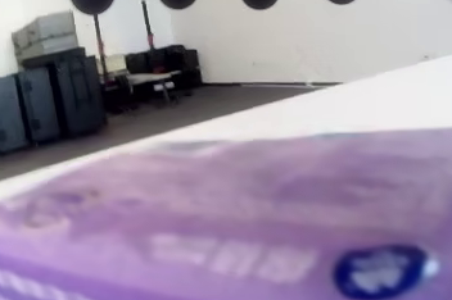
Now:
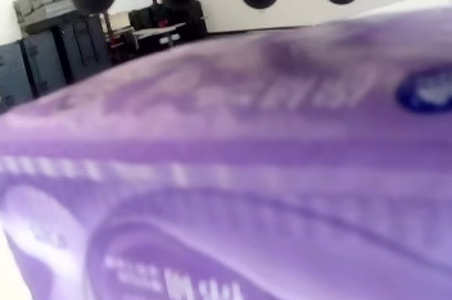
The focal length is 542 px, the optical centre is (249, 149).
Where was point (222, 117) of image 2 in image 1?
[178, 273]
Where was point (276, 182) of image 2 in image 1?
out of view
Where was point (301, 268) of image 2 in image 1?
out of view
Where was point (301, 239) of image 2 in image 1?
out of view
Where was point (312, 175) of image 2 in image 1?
out of view
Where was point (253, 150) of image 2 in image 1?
out of view
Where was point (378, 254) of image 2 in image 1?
out of view
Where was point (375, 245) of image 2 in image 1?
out of view
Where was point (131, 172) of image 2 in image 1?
out of view
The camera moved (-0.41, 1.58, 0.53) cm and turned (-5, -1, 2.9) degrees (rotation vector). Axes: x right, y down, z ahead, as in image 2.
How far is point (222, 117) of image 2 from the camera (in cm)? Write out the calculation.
In image 1: (178, 273)
Lens distortion: small
With the camera's turn undone = (178, 273) rotated by (5, 1, -2.9) degrees = (194, 227)
Parallax in y = 227 − 117 = 110 px
Pixels from centre = 227 − 149 = 78 px
Depth = (focal length × move down − pixels from centre × move ahead) ÷ parallax = (542 × 1.58 − 78 × 0.53) ÷ 110 = (856.36 − 41.34) ÷ 110 = 815.02 ÷ 110 = 7.4 cm
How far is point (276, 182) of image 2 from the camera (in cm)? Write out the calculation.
In image 1: out of view, so can't triangulate
Depth ≈ 6.5 cm
